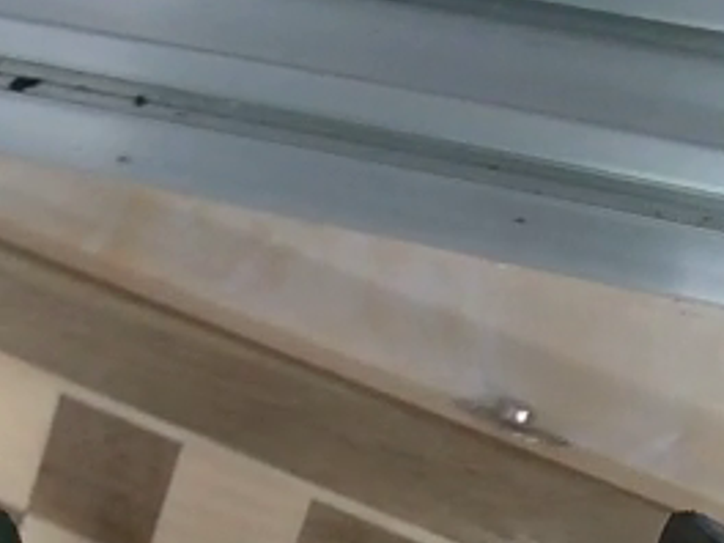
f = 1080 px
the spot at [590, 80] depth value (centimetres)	27.2
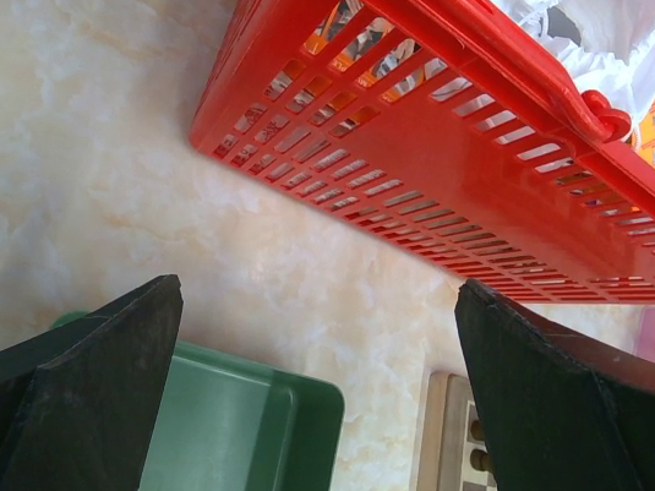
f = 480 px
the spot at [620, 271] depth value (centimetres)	36.4
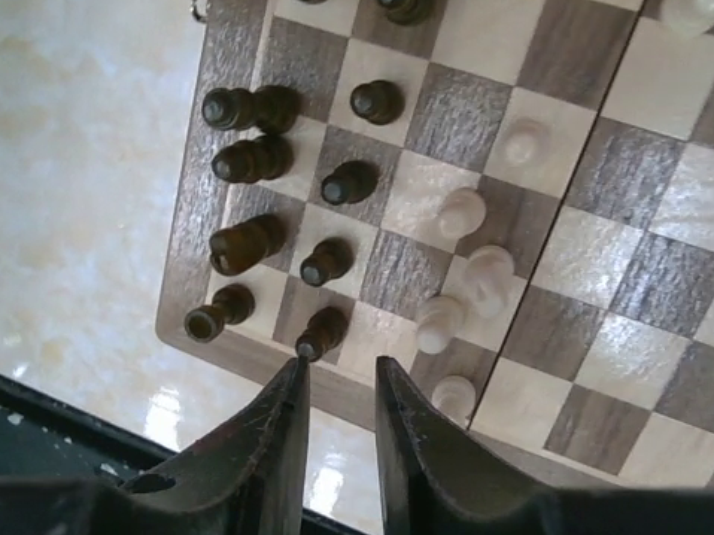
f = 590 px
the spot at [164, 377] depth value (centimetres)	29.9
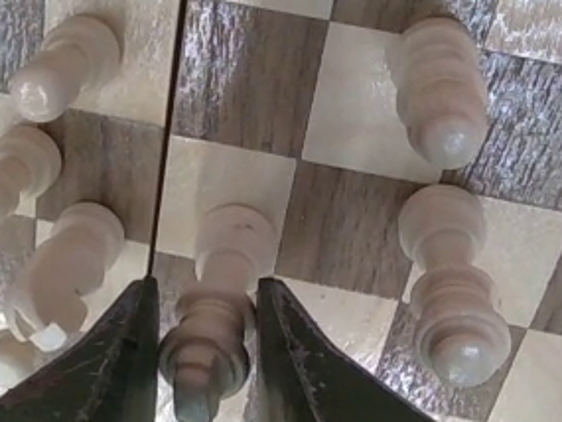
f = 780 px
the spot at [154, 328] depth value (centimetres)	12.6
